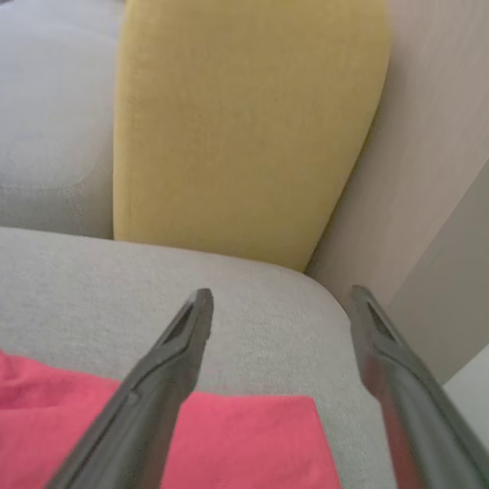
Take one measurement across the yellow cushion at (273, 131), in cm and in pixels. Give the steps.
Actual size ≈ 29.7 cm
Edges: (115, 126), (364, 135)
Size in pixels = √((364 − 115)² + (135 − 126)²) = 249 px
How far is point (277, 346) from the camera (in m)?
0.305
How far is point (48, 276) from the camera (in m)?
0.280
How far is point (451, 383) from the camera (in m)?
0.580
